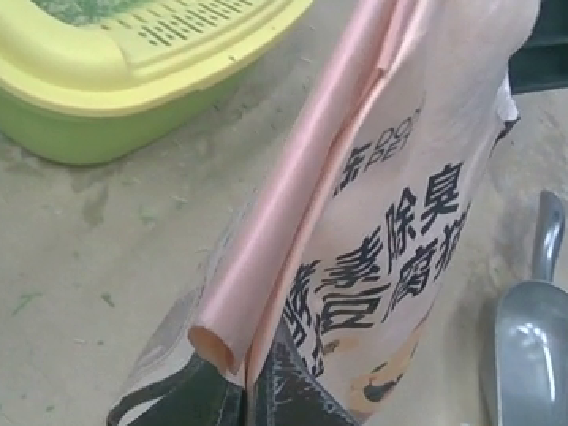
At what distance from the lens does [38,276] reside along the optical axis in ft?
1.20

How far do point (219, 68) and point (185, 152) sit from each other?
0.289ft

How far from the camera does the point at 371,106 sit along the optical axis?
12.5 centimetres

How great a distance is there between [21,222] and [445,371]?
0.951ft

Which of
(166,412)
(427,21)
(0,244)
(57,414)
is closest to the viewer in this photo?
(166,412)

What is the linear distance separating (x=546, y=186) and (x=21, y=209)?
1.427 ft

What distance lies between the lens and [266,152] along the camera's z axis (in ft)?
1.56

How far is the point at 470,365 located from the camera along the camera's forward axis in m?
0.42

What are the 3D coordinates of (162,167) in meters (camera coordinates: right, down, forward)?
(-0.086, -0.032, 0.440)

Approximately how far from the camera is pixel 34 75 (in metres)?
0.33

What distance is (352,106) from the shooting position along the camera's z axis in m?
0.12

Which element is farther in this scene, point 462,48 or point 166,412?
point 462,48

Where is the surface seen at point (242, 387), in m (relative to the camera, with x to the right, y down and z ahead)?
(-0.007, 0.028, 0.099)

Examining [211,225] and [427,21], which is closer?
[427,21]

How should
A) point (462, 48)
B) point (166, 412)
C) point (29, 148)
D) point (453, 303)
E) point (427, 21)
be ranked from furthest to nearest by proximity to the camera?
point (453, 303) → point (29, 148) → point (462, 48) → point (427, 21) → point (166, 412)

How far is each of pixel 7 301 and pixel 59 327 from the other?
33 millimetres

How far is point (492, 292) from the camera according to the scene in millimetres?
460

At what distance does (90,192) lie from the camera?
41.0cm

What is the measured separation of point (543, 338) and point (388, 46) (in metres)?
0.38

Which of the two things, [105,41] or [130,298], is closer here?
[105,41]

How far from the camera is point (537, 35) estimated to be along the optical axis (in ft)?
1.05

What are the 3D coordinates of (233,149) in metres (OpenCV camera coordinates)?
(-0.038, -0.048, 0.469)

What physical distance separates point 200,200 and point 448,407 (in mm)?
216
